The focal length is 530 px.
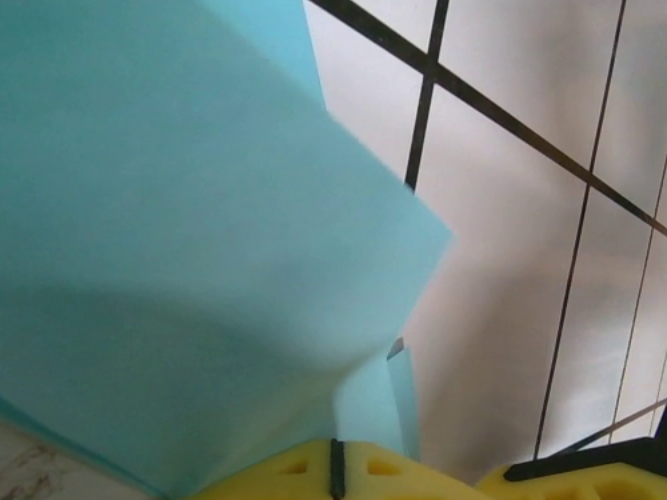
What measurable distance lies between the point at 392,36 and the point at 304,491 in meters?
0.075

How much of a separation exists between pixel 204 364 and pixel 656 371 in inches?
12.70

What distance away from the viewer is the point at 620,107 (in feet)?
0.620

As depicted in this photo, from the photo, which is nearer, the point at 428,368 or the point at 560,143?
the point at 428,368

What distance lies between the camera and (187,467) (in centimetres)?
7.3

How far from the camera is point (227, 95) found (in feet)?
0.229

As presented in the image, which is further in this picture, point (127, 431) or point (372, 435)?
point (372, 435)

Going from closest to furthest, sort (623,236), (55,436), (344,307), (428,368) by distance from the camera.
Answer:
(55,436) < (344,307) < (428,368) < (623,236)

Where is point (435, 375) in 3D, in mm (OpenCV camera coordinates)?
(23, 29, 120)

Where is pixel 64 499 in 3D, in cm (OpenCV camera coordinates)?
(-3.2, 3.0, 6.1)

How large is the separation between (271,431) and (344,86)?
0.187 feet

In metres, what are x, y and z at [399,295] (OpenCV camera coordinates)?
(0.013, 0.009, 0.105)

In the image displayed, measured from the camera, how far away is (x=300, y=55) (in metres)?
0.078

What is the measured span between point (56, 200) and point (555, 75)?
0.438 feet

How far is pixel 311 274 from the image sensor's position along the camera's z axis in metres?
0.085

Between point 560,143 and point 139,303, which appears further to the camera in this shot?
point 560,143

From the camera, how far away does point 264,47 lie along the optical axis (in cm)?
7.3

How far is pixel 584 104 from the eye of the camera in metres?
0.164

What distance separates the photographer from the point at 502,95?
0.410 ft

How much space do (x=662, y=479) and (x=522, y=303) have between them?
0.055m

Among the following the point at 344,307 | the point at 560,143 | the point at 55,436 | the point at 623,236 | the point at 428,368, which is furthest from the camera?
the point at 623,236

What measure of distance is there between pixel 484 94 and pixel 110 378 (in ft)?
0.317

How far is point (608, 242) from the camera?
0.202 meters
